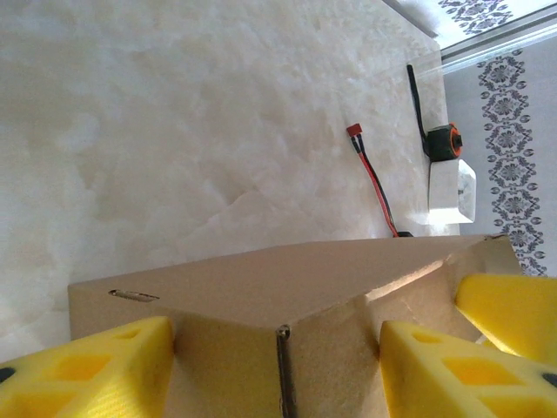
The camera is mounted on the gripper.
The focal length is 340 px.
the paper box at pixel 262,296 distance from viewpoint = 10.0 cm
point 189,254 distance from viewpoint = 22.3 cm
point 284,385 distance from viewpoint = 6.9 cm
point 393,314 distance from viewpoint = 10.0 cm
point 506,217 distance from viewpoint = 61.6 cm
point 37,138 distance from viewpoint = 16.9 cm
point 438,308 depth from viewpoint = 12.0 cm
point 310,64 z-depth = 33.1 cm
